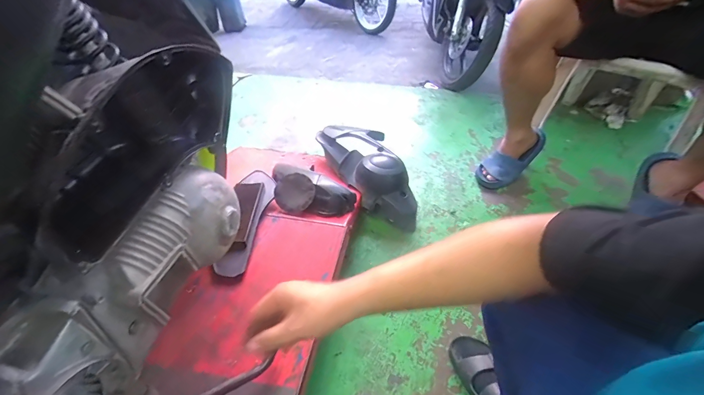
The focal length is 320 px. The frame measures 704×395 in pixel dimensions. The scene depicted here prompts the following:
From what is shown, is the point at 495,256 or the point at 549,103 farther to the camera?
the point at 549,103

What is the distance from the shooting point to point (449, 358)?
0.761 meters

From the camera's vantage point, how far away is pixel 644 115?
1.254 metres

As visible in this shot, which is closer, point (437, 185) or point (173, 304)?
point (173, 304)

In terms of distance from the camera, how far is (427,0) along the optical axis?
6.368 feet

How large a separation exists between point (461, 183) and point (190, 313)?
90.5 cm

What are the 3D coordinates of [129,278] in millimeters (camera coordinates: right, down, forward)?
(-260, 95, 377)

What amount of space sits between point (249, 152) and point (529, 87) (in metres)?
1.024

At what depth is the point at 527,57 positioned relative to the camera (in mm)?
821

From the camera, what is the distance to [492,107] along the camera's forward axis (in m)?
1.416

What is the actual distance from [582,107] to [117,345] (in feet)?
5.395

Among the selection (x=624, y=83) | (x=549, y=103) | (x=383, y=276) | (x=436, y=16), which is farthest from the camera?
(x=436, y=16)

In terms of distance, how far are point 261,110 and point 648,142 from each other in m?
1.623

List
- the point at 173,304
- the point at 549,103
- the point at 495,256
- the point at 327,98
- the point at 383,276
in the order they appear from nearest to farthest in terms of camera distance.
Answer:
1. the point at 495,256
2. the point at 383,276
3. the point at 173,304
4. the point at 549,103
5. the point at 327,98

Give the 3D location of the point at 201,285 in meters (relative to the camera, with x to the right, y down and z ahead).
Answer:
(-0.355, 0.207, 0.756)

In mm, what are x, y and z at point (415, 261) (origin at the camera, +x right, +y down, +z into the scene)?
(75, 75, 377)

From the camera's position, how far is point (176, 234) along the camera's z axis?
1.419 ft

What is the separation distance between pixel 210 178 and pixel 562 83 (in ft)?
3.302

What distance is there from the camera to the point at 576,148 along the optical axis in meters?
1.186

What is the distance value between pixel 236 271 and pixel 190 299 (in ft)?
0.378

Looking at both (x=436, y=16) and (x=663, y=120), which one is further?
(x=436, y=16)

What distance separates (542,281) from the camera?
0.356 metres

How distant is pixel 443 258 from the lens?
363 millimetres
